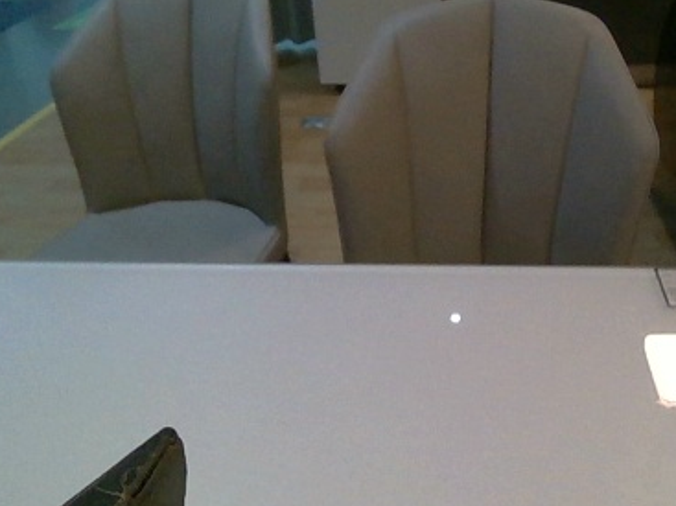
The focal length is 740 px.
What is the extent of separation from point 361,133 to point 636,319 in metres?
0.45

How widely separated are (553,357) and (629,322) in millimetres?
103

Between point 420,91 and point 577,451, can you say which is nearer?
point 577,451

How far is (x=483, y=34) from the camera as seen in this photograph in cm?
100.9

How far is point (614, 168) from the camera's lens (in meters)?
0.93

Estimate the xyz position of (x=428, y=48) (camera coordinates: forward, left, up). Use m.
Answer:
(1.008, -0.125, 0.278)

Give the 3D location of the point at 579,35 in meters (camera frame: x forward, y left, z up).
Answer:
(0.974, -0.326, 0.293)

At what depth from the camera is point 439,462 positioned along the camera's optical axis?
1.869 ft

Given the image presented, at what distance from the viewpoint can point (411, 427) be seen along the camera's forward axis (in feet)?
1.99

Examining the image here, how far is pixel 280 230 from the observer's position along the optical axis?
5.042 ft

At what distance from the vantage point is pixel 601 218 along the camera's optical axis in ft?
3.16

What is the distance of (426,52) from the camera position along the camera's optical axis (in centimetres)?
100.9

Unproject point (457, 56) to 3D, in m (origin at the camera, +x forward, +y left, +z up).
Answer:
(1.009, -0.166, 0.270)

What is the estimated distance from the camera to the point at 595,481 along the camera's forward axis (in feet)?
1.76

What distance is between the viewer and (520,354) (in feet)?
2.24

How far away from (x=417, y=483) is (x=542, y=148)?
1.971 ft

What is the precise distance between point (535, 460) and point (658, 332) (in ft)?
0.74

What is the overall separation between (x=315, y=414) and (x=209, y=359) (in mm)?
137

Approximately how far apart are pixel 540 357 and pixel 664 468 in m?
0.16

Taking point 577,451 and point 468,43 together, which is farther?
point 468,43
